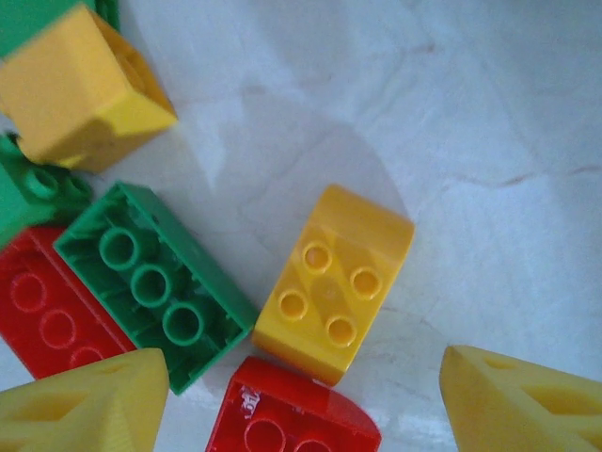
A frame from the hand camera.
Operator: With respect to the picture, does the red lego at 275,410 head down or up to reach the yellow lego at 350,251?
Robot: Up.
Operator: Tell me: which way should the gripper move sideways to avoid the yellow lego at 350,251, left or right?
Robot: Left.
